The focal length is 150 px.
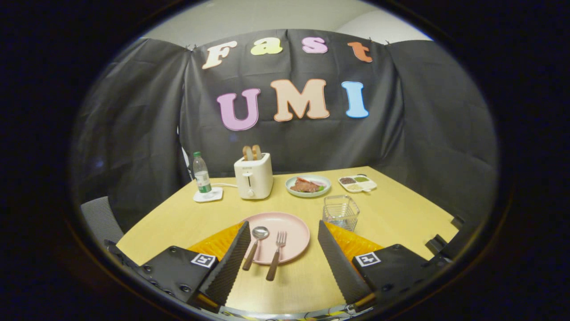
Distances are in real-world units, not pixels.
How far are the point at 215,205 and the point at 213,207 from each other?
11mm

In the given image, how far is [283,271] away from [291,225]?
0.552ft

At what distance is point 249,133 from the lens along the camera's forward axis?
901 mm

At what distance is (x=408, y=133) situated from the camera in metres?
0.754

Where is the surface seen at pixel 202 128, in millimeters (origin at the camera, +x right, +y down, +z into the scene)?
(-595, -306, 860)

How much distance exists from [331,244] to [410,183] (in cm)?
110.3

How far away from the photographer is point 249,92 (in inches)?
31.67

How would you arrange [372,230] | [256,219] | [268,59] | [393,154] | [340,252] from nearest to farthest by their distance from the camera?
[340,252]
[372,230]
[256,219]
[268,59]
[393,154]

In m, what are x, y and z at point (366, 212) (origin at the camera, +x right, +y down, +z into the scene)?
(0.262, 0.177, 0.413)

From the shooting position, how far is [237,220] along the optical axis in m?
0.435

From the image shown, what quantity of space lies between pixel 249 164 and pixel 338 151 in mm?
638

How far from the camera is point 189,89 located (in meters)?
0.752

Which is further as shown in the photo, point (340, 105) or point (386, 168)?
point (386, 168)

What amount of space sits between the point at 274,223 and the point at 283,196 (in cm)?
20.0

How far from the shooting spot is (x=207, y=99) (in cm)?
80.0

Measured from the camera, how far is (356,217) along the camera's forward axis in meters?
0.272

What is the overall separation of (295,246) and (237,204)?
1.080 feet

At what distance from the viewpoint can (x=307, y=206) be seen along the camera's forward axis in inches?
19.99

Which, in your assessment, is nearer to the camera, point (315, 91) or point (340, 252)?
point (340, 252)

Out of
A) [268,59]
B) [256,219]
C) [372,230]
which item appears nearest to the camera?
[372,230]

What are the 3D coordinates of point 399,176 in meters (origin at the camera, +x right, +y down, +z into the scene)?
(0.840, 0.089, 0.861)

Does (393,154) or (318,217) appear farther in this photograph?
(393,154)

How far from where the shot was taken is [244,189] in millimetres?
554
